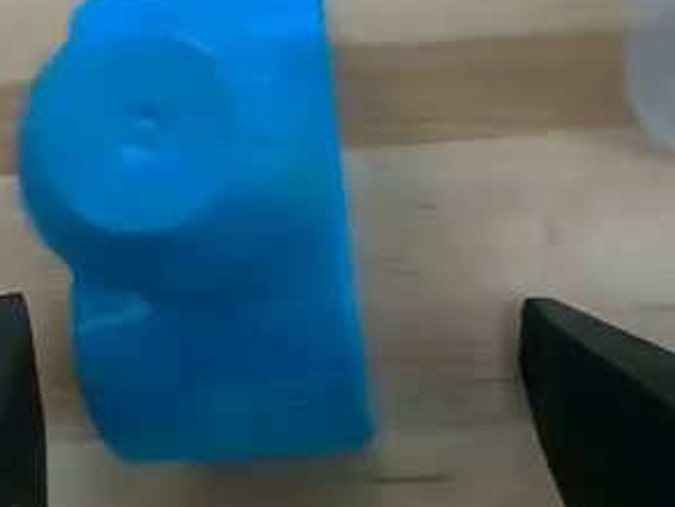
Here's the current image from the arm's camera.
Q1. What's the camera depth reading for the point at (x=391, y=346) (cm)?
A1. It's about 11.9 centimeters away.

Q2. how far away is the point at (x=673, y=45) from the camera in this shot
Use cm.
A2. About 12.1 centimeters from the camera.

Q3. How far away does the point at (x=204, y=450) sit from the point where this was shot (cm)?
A3. Around 9.3 centimeters.

